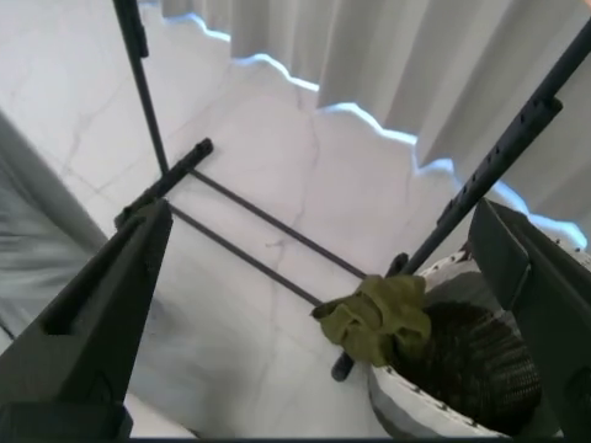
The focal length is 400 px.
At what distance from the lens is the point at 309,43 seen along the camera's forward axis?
139.8cm

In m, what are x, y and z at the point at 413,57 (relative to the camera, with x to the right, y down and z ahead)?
(0.352, -0.494, 1.193)

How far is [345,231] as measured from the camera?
1.207 metres

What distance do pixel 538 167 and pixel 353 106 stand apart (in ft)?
2.119

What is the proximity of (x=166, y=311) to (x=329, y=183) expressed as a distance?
2.073ft

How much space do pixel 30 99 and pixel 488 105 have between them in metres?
1.475

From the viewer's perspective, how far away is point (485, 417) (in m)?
0.904

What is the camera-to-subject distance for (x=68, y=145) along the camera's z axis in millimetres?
1252

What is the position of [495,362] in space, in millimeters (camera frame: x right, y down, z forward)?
(488, 345, 969)

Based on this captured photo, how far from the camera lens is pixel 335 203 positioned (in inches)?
49.48

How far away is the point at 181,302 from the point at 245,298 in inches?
6.53

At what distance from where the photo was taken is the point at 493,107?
1.140 metres

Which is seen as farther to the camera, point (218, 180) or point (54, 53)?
point (54, 53)

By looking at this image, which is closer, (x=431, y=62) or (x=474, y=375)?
(x=474, y=375)

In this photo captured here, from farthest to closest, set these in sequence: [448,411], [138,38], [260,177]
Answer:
1. [260,177]
2. [138,38]
3. [448,411]

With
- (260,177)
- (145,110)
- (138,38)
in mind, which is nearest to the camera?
(138,38)

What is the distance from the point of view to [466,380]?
97.6 cm

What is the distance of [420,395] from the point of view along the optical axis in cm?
56.8

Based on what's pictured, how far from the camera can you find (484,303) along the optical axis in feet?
3.032

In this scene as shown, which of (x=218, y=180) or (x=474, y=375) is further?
(x=218, y=180)

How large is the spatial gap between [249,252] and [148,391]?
1.412 ft

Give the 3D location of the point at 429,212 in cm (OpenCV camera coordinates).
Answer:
(42.9, -3.0, 128.7)

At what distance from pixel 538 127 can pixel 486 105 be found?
0.745 metres
